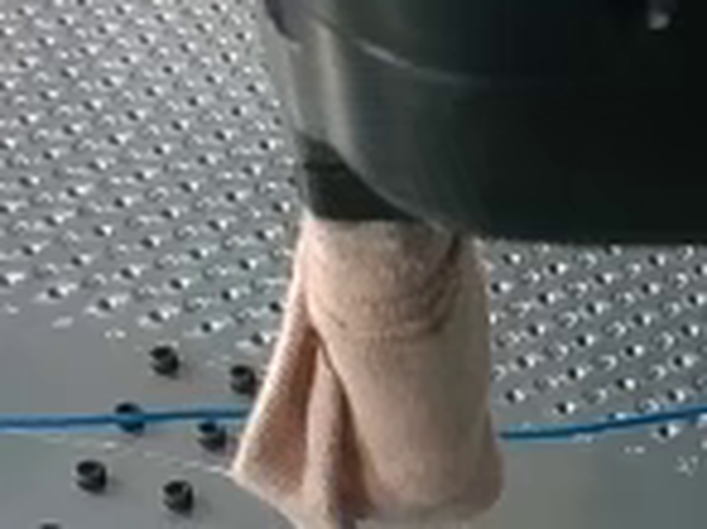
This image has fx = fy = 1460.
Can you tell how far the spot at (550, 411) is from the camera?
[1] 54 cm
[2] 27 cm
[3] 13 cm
1
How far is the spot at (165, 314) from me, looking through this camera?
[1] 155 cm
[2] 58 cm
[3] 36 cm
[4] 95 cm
2
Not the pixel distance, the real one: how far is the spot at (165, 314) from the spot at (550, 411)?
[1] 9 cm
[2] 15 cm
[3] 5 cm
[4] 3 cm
2
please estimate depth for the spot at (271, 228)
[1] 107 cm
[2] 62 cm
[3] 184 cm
2
